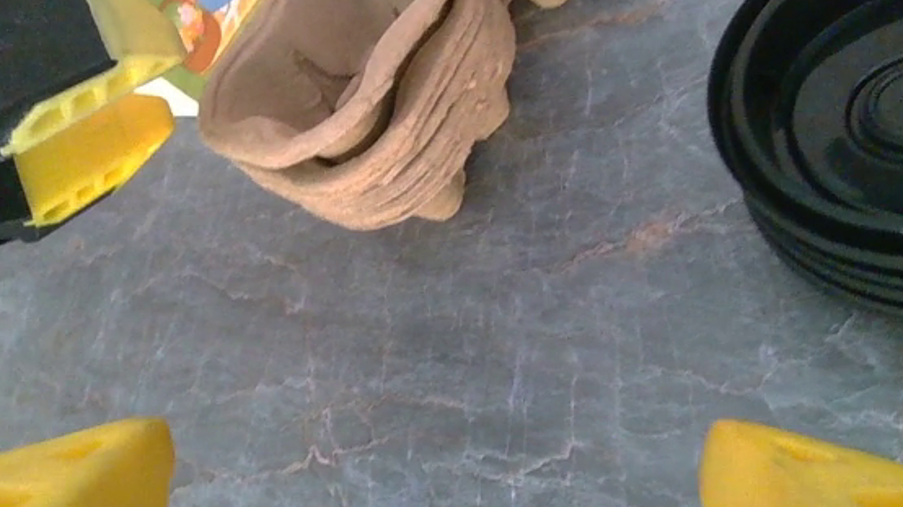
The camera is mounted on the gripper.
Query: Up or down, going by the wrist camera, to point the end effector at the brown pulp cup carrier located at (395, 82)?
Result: up
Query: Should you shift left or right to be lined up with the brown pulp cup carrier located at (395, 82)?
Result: left
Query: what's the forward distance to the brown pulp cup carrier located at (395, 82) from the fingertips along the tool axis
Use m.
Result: 0.126 meters
